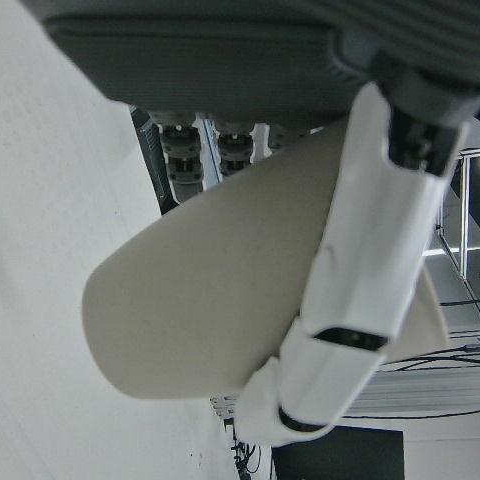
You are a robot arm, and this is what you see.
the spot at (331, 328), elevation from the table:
24.0 cm
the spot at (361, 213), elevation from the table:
24.7 cm
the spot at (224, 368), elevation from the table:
21.1 cm
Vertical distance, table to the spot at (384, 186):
25.1 cm
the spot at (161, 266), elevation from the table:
19.8 cm
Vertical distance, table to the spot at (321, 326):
23.8 cm
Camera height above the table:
24.3 cm
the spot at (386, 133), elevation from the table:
25.2 cm
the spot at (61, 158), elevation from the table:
0.0 cm
